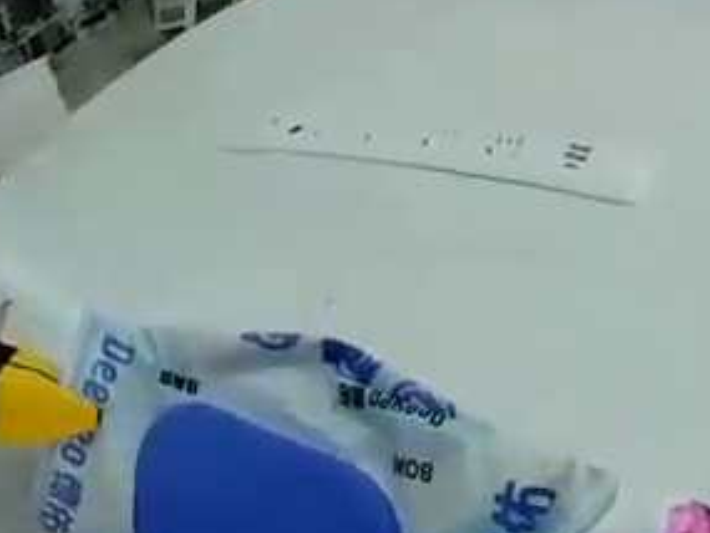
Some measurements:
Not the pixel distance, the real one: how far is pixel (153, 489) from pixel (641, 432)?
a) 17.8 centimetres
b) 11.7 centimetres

a) 17.8 centimetres

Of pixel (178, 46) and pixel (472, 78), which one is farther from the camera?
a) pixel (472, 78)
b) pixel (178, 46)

b) pixel (178, 46)

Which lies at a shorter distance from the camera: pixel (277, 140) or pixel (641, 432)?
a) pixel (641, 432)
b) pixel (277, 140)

a) pixel (641, 432)

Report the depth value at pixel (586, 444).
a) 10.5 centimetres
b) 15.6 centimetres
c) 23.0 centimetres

b) 15.6 centimetres

